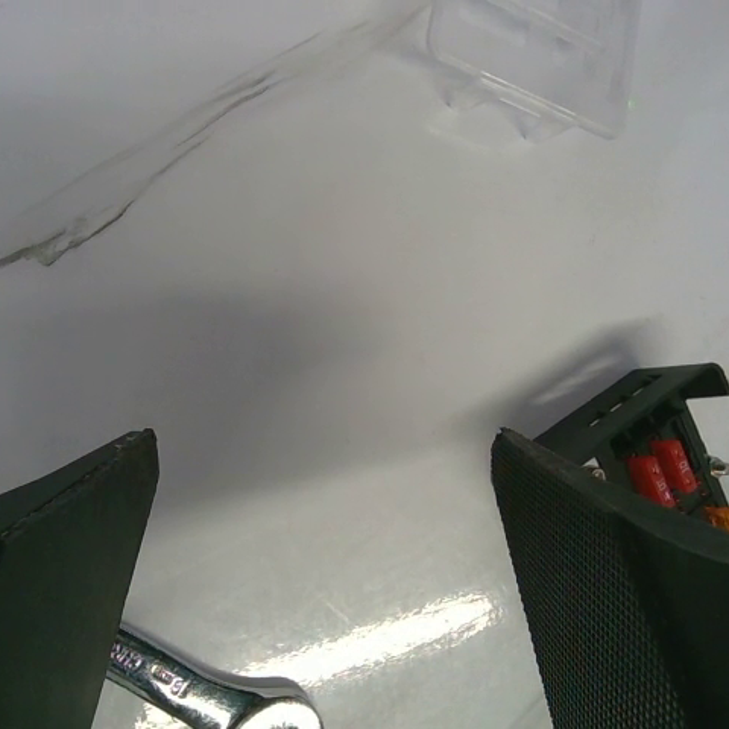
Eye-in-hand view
Q1. Find the left/right offset of the red fuse at (x=669, y=451) relative to the tips of the gripper.
A1. Measured left/right from the fingertips, the red fuse at (x=669, y=451) sits 12.5 centimeters to the right.

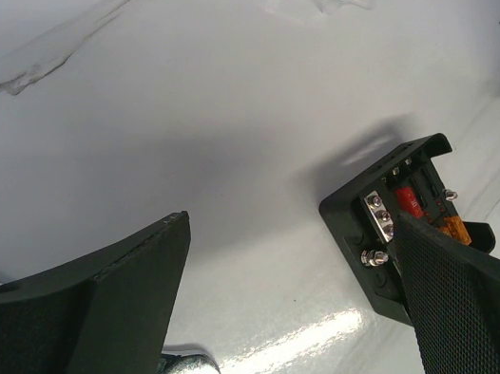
Q2. Find the left/right offset of the red fuse relative to the tips of the gripper.
A2. Measured left/right from the fingertips, the red fuse sits 7.2 centimeters to the right.

